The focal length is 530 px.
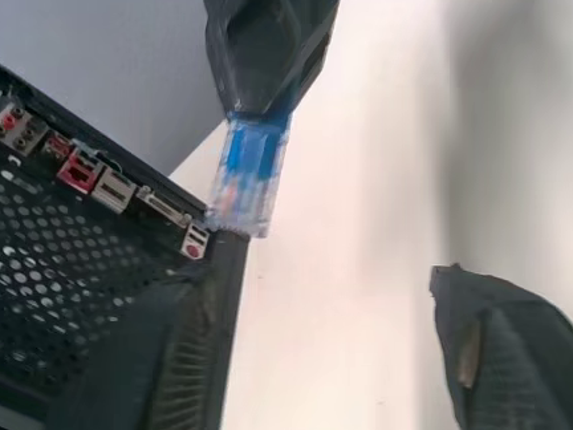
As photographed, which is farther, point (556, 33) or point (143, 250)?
point (143, 250)

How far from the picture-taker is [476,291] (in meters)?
0.086

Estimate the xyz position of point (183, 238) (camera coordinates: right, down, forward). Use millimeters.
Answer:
(-66, 15, 334)

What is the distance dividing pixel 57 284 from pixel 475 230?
19.3cm

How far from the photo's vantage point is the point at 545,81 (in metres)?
0.230

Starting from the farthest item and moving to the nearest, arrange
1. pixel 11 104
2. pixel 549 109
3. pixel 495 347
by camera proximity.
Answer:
pixel 11 104, pixel 549 109, pixel 495 347

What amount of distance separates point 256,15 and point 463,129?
0.613 feet

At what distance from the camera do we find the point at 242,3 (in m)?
0.096

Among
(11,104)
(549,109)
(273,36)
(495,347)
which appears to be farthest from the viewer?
(11,104)

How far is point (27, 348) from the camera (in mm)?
218

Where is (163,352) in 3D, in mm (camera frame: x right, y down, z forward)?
(-16, 18, 68)

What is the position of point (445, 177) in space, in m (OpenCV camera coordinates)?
(0.074, -0.018, 0.248)

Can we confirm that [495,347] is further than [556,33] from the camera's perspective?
No

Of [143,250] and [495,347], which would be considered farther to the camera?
[143,250]

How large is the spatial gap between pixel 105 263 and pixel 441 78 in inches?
8.34

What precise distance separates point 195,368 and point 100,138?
28.5 centimetres

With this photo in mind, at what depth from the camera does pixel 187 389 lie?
7.4cm

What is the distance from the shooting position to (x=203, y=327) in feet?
0.288

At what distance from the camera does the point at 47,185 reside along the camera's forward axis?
0.283 meters

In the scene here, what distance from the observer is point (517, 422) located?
0.220 feet

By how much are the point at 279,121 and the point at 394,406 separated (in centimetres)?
13.6

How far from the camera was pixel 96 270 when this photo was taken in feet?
0.887

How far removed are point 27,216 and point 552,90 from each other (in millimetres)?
251
